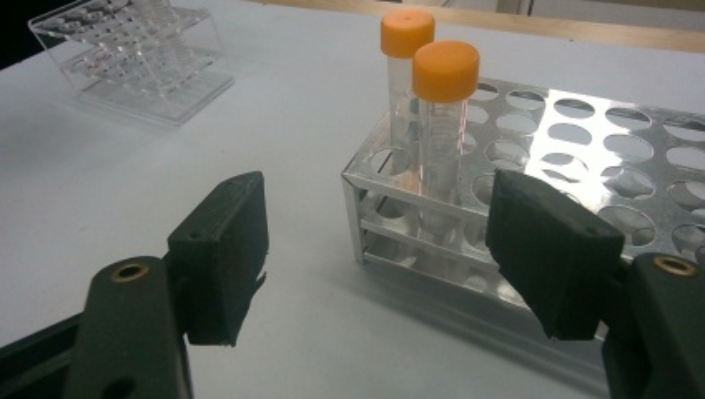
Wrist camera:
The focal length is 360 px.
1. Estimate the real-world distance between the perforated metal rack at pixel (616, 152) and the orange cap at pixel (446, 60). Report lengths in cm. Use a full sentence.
distance from the perforated metal rack at pixel (616, 152) to the orange cap at pixel (446, 60) is roughly 10.0 cm
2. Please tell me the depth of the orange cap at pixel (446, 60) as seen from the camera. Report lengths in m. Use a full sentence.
From where the picture was taken, the orange cap at pixel (446, 60) is about 0.111 m away.
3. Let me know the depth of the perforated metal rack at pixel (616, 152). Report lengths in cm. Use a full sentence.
Measured from the camera, the perforated metal rack at pixel (616, 152) is 15.6 cm away.
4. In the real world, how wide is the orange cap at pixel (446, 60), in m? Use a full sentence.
The real width of the orange cap at pixel (446, 60) is roughly 0.020 m.
